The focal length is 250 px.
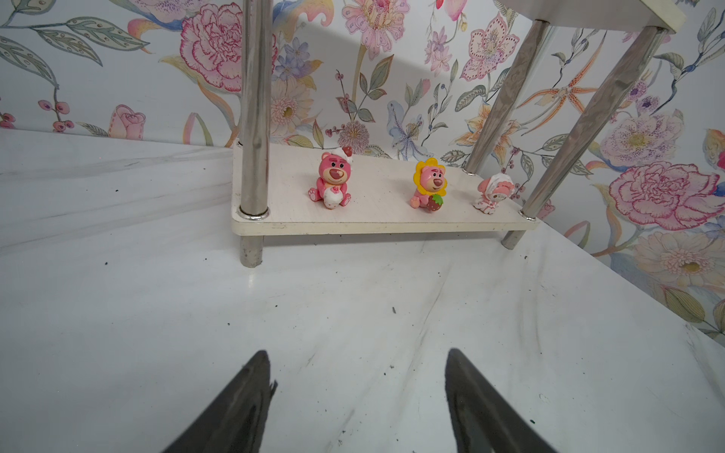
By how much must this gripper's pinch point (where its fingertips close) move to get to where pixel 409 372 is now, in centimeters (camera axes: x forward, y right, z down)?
(14.8, 4.8, 8.5)

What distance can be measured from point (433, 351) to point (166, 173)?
0.43 m

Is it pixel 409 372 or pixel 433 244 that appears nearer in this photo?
pixel 409 372

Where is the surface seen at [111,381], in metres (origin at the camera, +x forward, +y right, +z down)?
(0.177, -0.173, 0.106)

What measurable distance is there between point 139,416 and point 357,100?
61.2 centimetres

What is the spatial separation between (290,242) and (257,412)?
0.26m

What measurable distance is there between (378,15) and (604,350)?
66.5 centimetres

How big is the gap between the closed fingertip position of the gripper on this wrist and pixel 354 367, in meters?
0.16

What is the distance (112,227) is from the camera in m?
0.28

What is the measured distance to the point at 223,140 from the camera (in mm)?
531

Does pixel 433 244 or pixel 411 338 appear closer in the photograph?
pixel 411 338

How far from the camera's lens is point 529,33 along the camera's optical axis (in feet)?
1.48

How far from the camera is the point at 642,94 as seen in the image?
0.55m

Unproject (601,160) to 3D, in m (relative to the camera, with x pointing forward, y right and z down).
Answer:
(0.610, 0.584, -0.133)

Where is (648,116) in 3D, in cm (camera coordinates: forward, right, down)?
(54.2, 61.9, -20.6)

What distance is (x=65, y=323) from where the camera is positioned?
0.20 m

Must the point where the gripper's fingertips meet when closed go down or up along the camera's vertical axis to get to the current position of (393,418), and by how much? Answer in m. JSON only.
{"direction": "down", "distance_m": 0.101}

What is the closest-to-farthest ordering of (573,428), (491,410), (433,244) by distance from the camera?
(491,410), (573,428), (433,244)

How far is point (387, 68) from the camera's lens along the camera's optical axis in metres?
0.60

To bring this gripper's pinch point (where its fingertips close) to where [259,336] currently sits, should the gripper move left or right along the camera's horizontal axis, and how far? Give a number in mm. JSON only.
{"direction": "left", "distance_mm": 89}

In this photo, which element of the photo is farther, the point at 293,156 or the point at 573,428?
the point at 293,156

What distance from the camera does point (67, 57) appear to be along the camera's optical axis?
0.38m

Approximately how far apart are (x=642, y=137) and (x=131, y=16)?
0.99 m

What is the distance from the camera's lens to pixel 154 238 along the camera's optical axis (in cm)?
28.1

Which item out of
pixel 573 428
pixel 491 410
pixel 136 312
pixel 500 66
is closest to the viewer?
pixel 491 410

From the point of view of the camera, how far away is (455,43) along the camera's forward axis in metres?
0.64

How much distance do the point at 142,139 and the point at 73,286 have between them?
35.2 cm
